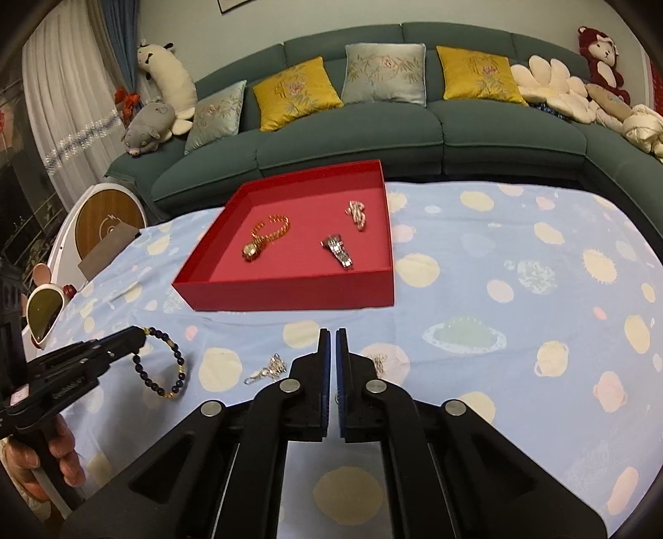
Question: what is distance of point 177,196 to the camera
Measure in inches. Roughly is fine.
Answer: 41 in.

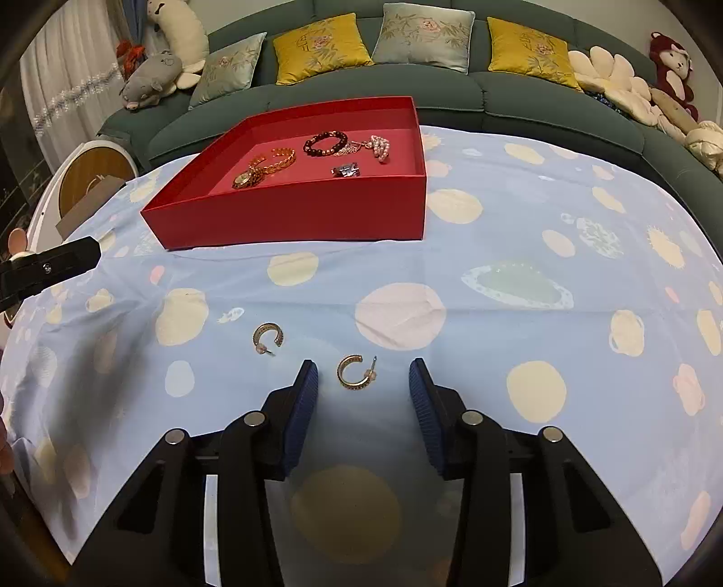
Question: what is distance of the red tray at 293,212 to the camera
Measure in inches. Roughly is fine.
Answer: 7 in.

